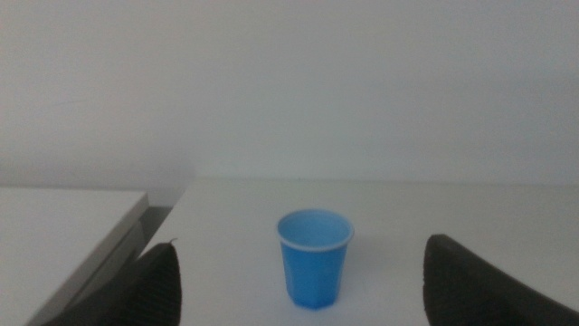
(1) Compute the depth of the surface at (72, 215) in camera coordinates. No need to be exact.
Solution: Roughly 55 centimetres from the viewpoint.
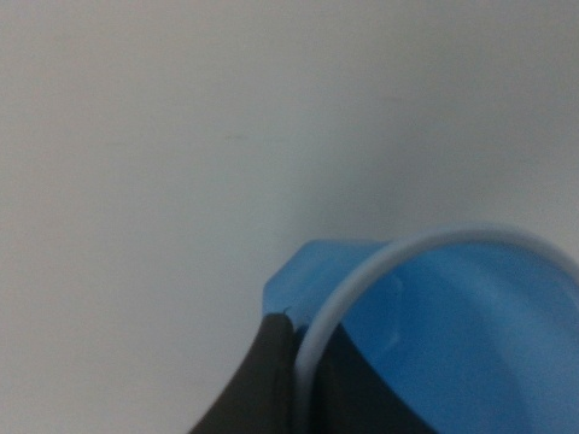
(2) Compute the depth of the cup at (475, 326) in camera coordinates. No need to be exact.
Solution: Roughly 17 centimetres from the viewpoint.
